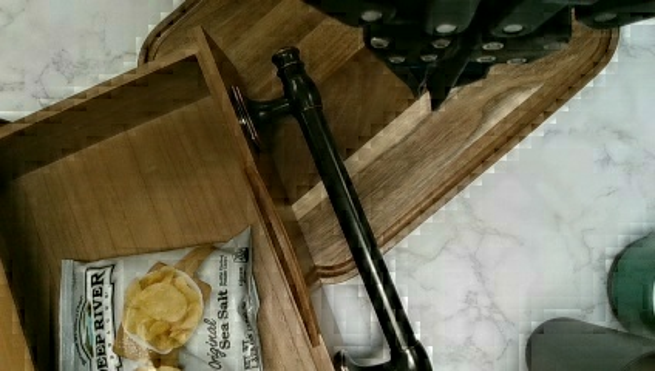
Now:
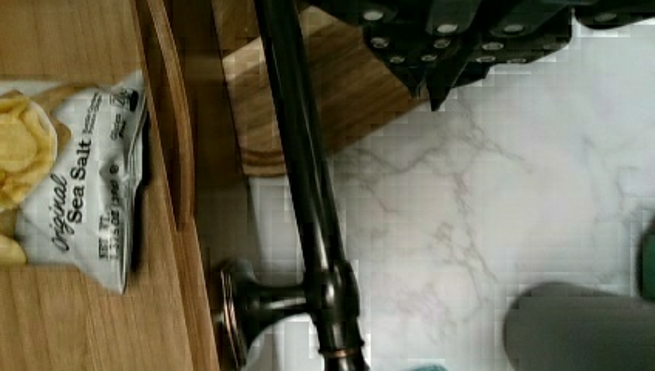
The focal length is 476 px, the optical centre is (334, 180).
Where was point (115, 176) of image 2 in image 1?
[244, 310]
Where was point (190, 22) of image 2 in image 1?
[278, 196]
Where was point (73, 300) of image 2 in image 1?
out of view
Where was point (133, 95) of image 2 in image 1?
[246, 251]
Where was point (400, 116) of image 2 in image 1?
[423, 220]
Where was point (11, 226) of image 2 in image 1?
[176, 359]
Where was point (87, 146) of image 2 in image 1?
[224, 294]
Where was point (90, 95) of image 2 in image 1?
[218, 256]
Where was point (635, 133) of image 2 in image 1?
[588, 204]
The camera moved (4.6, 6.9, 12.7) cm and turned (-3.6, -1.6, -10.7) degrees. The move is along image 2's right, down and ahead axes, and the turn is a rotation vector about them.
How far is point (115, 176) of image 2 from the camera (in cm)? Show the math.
Same point in image 1: (244, 310)
Lens distortion: small
Without the rotation = (244, 310) rotated by (3.6, 1.6, 10.7) degrees = (239, 261)
Disparity in x = 239 - 115 = 124 px
Pixels from centre = 239 - 334 = -95 px
Depth = (focal length * move right - pixels from centre * move ahead) / disparity = (476 * 4.6 - (-95) * 12.7) / 124 = (2189.6 - (-1206.5)) / 124 = 3396.1 / 124 = 27.4 cm
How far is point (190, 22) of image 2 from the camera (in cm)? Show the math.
Same point in image 1: (278, 196)
Lens distortion: small
Without the rotation = (278, 196) rotated by (3.6, 1.6, 10.7) degrees = (292, 157)
Disparity in y = 157 - 22 = 135 px
Pixels from centre = 157 - 180 = -23 px
Depth = (focal length * move down - pixels from centre * move ahead) / disparity = (476 * 6.9 - (-23) * 12.7) / 135 = (3284.4 - (-292.1)) / 135 = 3576.5 / 135 = 26.5 cm
